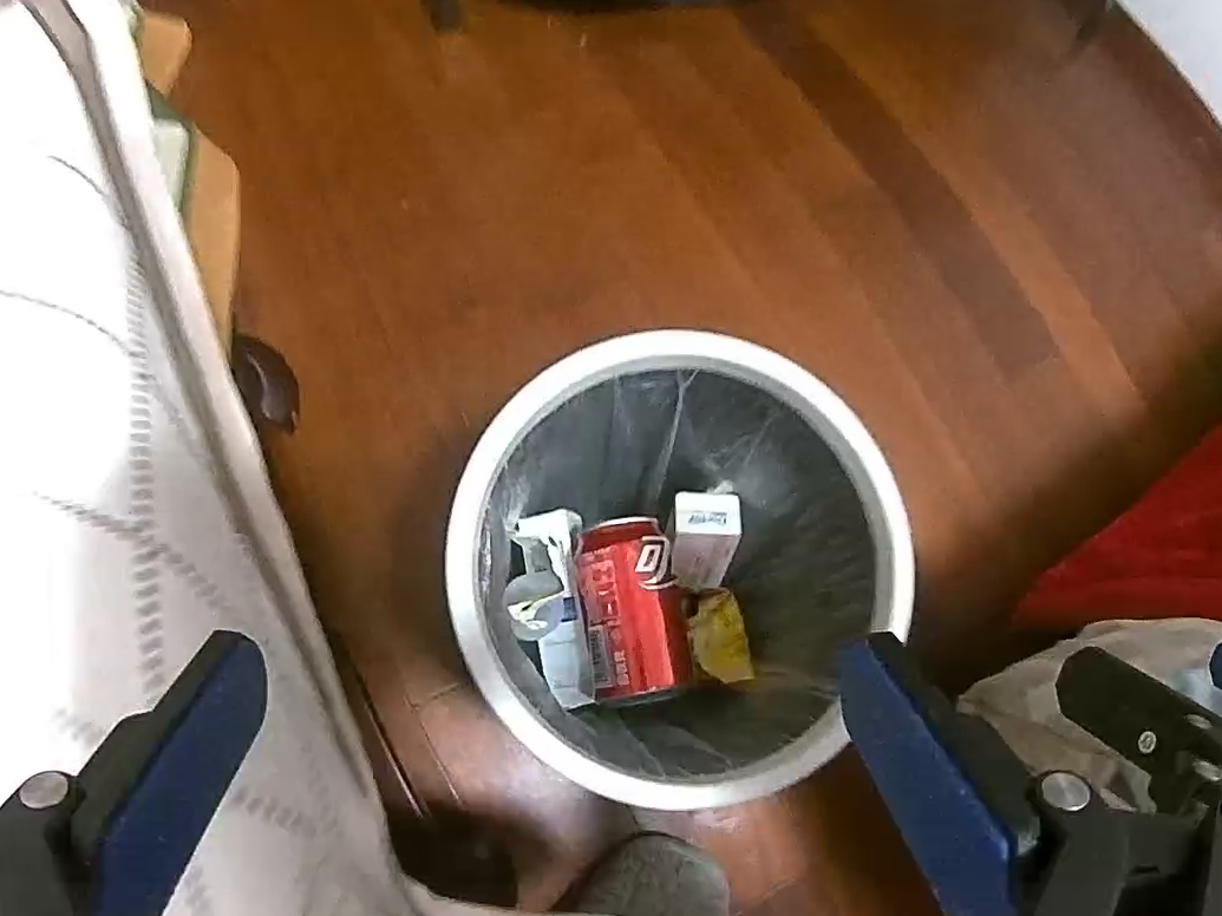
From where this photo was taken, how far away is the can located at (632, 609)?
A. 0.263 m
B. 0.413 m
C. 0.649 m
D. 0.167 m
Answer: B. 0.413 m
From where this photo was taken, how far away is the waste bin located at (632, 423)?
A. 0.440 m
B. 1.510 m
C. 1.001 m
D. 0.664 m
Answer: A. 0.440 m
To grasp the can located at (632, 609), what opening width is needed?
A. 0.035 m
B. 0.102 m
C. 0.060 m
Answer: C. 0.060 m
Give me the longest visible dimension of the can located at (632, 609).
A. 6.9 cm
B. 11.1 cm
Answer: B. 11.1 cm
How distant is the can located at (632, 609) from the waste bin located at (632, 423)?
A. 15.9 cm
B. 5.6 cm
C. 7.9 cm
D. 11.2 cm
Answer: D. 11.2 cm
